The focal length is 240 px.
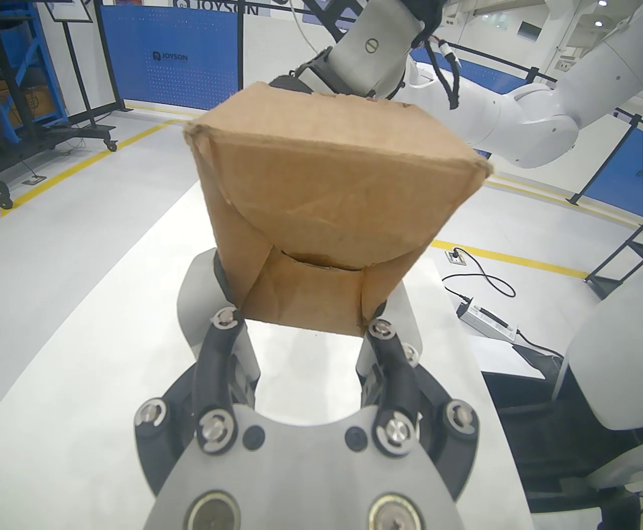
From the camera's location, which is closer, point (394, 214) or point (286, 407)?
point (394, 214)

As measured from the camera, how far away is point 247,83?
98.75 inches

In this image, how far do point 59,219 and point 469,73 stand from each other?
11.326 ft

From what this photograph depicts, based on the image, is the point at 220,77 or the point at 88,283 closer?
the point at 88,283

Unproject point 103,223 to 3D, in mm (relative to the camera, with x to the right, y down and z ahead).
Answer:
(-1150, -263, 1303)

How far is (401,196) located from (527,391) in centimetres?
86.7

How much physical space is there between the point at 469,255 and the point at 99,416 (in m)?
2.011

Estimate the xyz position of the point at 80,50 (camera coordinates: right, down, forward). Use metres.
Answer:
(-2.255, -2.178, 2.070)

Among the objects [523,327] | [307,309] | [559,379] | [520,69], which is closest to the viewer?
[307,309]

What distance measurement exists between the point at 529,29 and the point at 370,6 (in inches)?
176.54

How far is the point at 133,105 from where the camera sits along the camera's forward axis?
9.091 ft

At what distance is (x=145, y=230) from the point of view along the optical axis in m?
1.321

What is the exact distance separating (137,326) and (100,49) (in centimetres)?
374.5

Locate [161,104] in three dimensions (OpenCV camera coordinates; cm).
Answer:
(-173.1, -196.1, 272.9)

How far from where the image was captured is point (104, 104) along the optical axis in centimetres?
255.8

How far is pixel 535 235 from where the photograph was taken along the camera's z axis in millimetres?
2038

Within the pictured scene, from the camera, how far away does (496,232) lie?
1965 mm

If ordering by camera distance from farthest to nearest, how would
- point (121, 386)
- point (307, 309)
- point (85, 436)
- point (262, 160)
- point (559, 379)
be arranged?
point (559, 379) > point (121, 386) > point (85, 436) > point (307, 309) > point (262, 160)

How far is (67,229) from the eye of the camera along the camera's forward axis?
1.224 metres

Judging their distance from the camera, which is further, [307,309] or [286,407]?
[286,407]

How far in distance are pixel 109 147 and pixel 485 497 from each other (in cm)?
283.6

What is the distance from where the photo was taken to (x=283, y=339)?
1.105 ft

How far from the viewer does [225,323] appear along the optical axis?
0.270 ft
